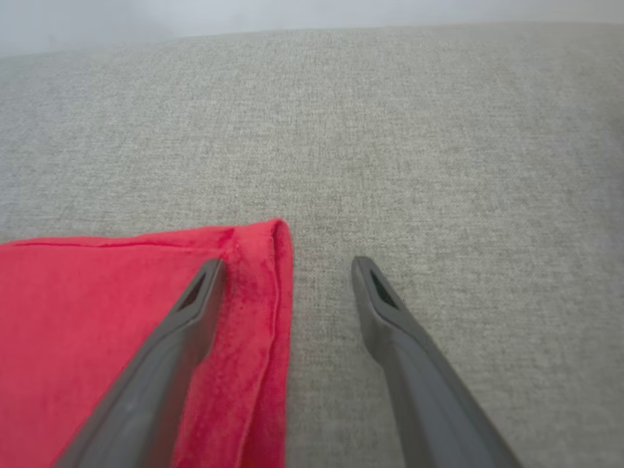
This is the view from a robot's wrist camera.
Say whether the spot at (527,231) is located less than 9.5 inches from the camera that shot this.

yes

Say whether the spot at (197,169) is located less than 3 inches from the camera that shot this.

no

Say whether the spot at (458,352) is located less than 2 inches from the camera that shot this.

no

Say whether the spot at (354,446) is located less than 2 inches from the camera that shot this.

no

Say whether the spot at (513,147) is located less than 3 inches from the camera that shot this.

no

Say whether the spot at (518,294) is located less than 8 inches from the camera that shot this.

yes

Report the point-to-point distance between the spot at (197,169) and the spot at (458,352). I need it in inches.

Just about 4.2 inches.

Checking: how far is the spot at (527,231) from the spot at (513,147) in inches?

About 1.6 inches.

